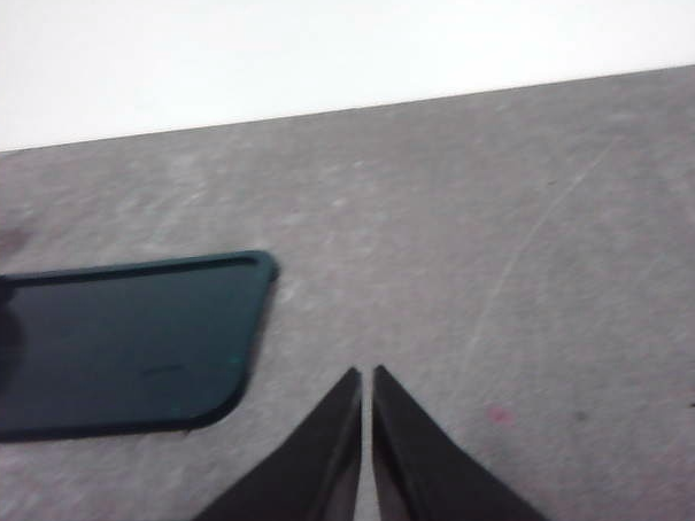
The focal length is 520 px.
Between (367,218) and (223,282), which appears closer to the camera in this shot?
(223,282)

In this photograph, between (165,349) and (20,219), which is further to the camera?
(20,219)

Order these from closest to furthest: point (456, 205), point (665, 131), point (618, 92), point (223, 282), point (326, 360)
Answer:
point (326, 360)
point (223, 282)
point (456, 205)
point (665, 131)
point (618, 92)

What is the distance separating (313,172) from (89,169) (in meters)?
0.291

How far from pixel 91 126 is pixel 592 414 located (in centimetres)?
70.8

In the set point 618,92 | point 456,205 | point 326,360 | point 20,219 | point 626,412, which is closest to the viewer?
point 626,412

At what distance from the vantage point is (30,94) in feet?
2.285

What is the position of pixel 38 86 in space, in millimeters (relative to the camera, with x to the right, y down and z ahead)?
(-402, -227, 690)

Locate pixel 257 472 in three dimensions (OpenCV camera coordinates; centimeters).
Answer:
(-1.3, 3.2, 7.9)

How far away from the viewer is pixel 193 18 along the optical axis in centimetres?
63.7

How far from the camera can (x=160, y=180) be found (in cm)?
56.9

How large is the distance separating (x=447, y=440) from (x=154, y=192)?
1.690 ft

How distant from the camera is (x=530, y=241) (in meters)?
0.369

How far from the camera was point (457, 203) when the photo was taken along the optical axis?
43.2 centimetres

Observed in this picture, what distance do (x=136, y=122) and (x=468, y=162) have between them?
0.463 metres

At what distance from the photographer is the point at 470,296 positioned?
1.076 feet

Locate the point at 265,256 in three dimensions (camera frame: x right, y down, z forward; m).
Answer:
(-0.062, -0.003, 0.394)

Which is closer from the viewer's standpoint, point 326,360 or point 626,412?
point 626,412

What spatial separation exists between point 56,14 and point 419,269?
1.901 feet

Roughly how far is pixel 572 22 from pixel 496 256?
41.6 cm

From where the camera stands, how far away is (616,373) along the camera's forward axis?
260mm

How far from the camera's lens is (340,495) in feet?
0.293

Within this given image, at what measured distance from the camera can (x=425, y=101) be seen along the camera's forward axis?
66.8cm
